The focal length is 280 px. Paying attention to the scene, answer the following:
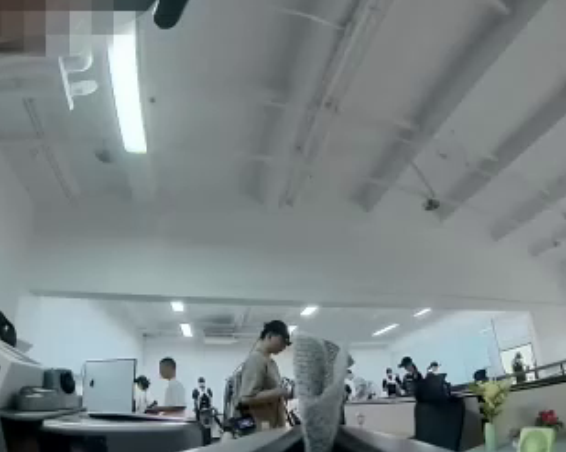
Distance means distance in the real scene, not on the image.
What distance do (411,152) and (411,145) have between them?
0.266 ft

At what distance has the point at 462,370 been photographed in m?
4.085

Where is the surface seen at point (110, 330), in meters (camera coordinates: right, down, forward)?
(-3.487, 1.901, 4.851)

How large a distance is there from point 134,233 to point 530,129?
4.782 m

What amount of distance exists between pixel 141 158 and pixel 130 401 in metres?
3.021

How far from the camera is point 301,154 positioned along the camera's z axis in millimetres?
2704

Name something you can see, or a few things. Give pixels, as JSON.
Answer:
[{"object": "grey cloth", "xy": [315, 405]}]

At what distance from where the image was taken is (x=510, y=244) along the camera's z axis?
427.6 cm

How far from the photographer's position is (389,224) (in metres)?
3.758

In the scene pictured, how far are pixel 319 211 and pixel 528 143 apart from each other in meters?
2.816

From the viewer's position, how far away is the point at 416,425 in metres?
1.264

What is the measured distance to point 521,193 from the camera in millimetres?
3479

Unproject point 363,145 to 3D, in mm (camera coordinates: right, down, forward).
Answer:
(876, -925, 3021)

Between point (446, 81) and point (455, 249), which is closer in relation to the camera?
point (446, 81)

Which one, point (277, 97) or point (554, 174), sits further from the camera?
point (554, 174)

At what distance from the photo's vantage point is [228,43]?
6.781 ft

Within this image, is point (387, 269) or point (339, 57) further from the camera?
point (387, 269)

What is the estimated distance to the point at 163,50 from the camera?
6.740 ft
